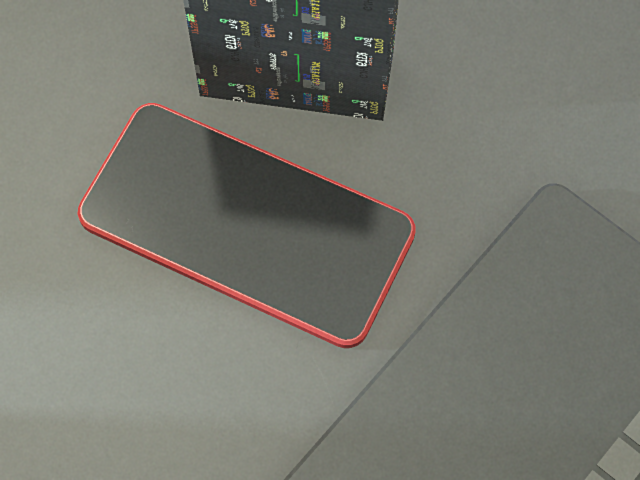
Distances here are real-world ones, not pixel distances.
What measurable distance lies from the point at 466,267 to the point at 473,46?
0.12 metres

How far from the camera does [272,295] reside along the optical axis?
0.63 m

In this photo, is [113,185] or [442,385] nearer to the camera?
[442,385]

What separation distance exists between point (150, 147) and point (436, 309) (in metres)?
0.16

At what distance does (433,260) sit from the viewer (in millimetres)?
648

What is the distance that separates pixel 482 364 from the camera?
61.7 centimetres

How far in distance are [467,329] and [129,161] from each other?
177 mm

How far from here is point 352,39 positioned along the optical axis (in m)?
0.61

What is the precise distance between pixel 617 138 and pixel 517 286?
9.7 centimetres

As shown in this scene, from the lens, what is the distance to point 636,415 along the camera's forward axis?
608mm

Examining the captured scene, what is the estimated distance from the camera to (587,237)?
64.0 cm

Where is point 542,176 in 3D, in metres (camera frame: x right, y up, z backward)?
(0.106, 0.030, -0.664)

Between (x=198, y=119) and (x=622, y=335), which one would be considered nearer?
(x=622, y=335)

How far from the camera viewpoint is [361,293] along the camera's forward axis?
634mm

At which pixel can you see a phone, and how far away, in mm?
(248, 224), 646 mm

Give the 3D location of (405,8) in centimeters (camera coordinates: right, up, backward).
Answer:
(4.3, 11.6, -69.8)

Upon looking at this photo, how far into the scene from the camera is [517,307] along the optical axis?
24.69 inches
